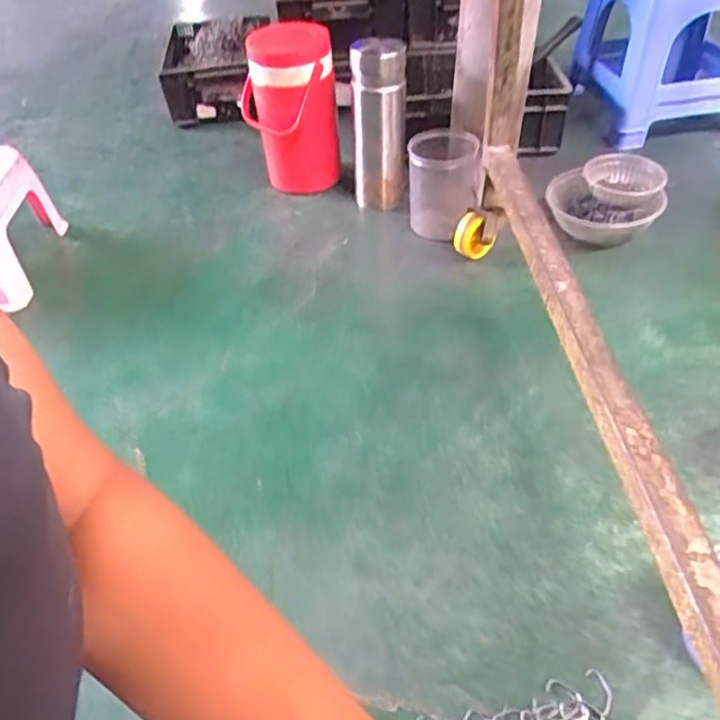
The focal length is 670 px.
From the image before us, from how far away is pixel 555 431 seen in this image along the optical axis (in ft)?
2.45

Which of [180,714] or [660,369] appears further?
[660,369]

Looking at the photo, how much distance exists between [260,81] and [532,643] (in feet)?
2.77

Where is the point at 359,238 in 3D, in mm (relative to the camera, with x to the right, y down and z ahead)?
(-1, -191, 1057)

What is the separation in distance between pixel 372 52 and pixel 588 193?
38.7 centimetres

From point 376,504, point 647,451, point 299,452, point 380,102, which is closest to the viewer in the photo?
point 647,451

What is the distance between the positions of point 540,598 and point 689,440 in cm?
27.5

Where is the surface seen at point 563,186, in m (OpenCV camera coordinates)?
(0.325, -0.278, 1.077)

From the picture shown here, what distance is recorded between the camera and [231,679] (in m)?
0.29

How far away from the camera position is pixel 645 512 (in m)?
0.49

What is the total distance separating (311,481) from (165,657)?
435 mm

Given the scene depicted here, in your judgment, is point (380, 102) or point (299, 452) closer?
point (299, 452)

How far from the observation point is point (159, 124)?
1397 mm

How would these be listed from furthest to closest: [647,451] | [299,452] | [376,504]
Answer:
[299,452], [376,504], [647,451]

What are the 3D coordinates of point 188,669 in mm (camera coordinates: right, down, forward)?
(-74, 133, 290)

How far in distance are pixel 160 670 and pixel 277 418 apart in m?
0.52

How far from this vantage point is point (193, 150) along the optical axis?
1275 millimetres

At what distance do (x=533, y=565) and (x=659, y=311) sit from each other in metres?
0.45

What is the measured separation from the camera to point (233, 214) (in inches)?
43.87

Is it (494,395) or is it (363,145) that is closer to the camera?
(494,395)

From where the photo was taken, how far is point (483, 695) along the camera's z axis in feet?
1.82

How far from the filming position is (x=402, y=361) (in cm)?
85.6

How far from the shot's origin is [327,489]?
2.349ft
